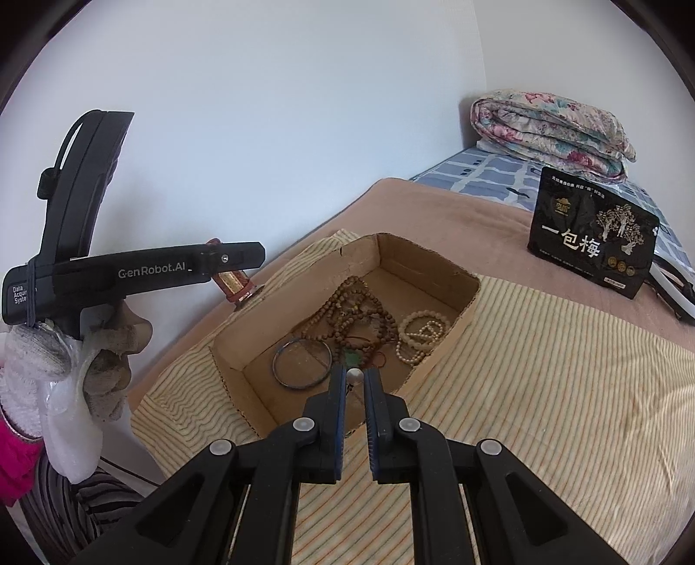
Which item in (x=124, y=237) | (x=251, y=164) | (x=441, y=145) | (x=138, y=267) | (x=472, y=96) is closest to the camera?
(x=138, y=267)

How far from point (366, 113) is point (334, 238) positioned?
33.7 centimetres

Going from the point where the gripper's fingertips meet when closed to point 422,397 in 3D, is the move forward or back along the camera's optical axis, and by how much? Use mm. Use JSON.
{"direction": "forward", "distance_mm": 118}

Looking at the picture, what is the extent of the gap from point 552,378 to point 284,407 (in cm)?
29.3

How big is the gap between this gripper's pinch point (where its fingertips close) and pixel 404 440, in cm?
6.1

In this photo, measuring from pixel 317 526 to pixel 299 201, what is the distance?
505 mm

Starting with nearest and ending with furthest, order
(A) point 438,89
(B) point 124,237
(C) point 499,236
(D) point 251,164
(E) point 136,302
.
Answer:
(B) point 124,237, (E) point 136,302, (D) point 251,164, (C) point 499,236, (A) point 438,89

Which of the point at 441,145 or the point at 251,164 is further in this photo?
the point at 441,145

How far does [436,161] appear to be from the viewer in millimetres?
826

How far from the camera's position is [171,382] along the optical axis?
0.301 m

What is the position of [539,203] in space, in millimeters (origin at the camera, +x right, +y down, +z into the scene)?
(302, -157, 325)

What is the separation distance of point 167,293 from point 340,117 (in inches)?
18.67

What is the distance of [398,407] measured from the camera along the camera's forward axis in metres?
0.087

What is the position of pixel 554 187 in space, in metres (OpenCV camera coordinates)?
(0.320, -0.179, 0.299)

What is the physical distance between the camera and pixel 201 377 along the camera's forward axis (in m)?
0.305

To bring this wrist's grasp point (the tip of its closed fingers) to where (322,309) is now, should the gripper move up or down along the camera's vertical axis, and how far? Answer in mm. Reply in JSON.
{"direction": "up", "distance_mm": 27}

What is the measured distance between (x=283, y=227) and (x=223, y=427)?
0.365 meters

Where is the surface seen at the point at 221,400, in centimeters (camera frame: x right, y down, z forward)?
(-15.2, 11.6, 27.5)

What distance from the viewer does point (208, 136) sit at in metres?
0.301

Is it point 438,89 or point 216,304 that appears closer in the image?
point 216,304

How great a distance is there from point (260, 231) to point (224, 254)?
0.327 metres

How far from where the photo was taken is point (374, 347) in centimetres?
29.1

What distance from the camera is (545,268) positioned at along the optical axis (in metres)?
0.345

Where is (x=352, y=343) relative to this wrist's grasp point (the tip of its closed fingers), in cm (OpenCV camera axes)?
(0.1, 1.1, 17.3)

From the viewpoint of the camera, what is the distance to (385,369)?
27.4cm

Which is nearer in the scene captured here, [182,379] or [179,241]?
[182,379]

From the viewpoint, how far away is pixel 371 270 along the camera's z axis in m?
0.381
